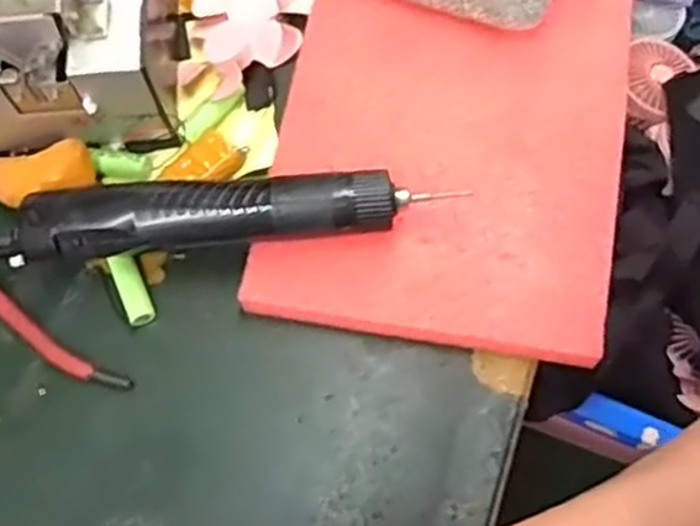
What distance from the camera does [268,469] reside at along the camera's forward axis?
43.2 cm

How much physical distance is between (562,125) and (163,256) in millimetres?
237

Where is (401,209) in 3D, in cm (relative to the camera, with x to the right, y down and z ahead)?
(2.8, -3.0, 44.9)

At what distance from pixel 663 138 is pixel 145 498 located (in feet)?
1.770

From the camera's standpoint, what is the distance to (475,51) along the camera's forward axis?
484 mm

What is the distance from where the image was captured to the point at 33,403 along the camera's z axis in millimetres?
440

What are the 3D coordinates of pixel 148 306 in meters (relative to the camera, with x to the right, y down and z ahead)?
(-0.110, 0.024, 0.456)

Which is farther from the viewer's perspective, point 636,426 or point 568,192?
point 636,426

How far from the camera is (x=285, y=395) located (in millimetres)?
443

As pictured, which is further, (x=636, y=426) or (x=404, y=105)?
(x=636, y=426)

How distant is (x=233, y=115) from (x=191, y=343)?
0.464ft

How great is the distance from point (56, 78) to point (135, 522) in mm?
232

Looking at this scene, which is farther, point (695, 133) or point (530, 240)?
point (695, 133)

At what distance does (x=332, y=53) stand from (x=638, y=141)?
244 mm

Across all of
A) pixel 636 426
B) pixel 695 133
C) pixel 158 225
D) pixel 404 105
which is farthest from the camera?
pixel 695 133

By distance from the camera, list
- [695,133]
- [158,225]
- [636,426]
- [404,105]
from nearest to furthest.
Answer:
1. [158,225]
2. [404,105]
3. [636,426]
4. [695,133]

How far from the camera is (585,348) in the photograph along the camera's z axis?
43.6cm

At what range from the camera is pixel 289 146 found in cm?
48.0

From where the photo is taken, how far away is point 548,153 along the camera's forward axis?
0.451m

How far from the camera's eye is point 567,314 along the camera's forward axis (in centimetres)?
44.0

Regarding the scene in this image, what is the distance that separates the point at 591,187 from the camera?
45.1cm

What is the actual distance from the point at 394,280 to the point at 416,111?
0.101m

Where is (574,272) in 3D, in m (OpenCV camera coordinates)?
(0.121, 0.005, 0.443)
